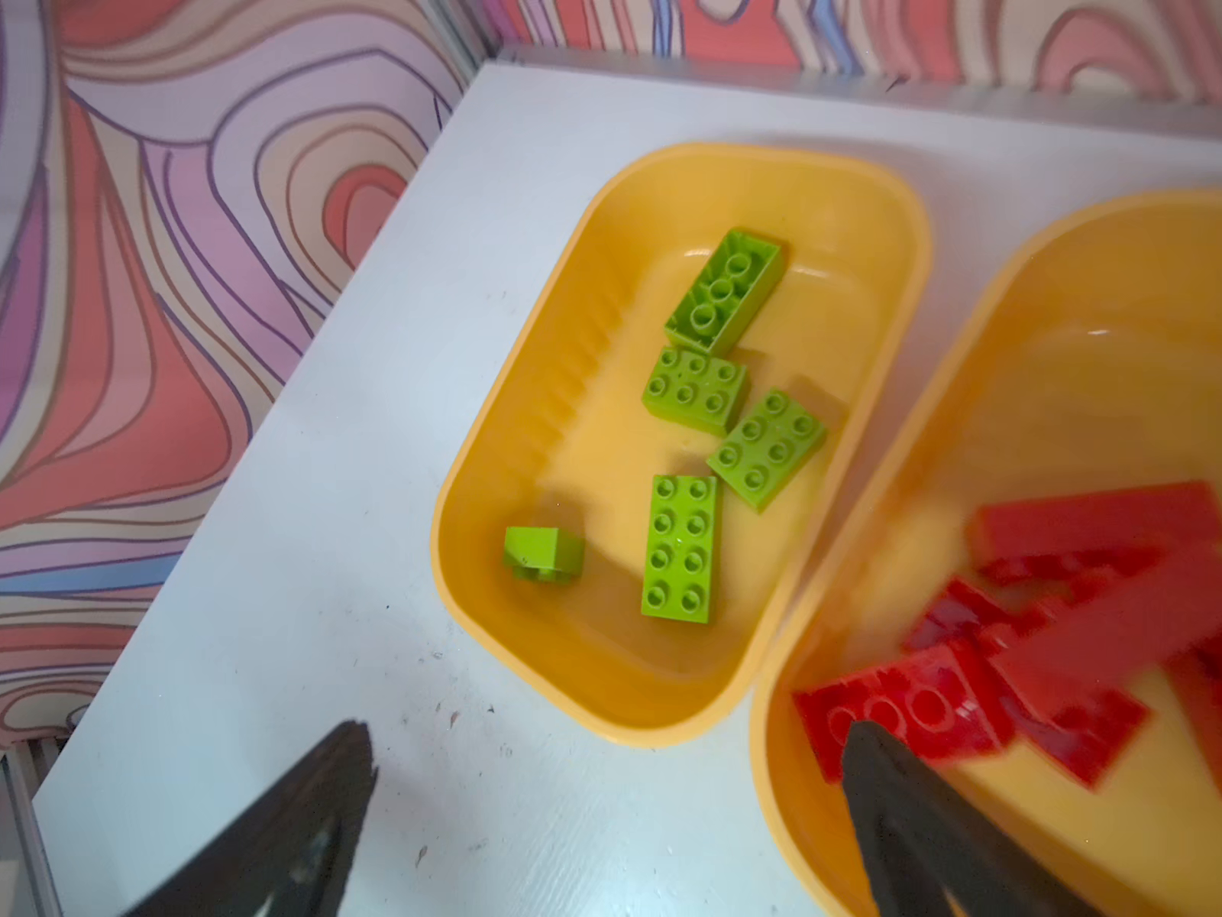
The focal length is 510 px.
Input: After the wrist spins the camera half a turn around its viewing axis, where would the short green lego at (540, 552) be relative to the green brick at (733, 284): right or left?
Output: Right
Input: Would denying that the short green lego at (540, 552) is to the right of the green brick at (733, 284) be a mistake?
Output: No
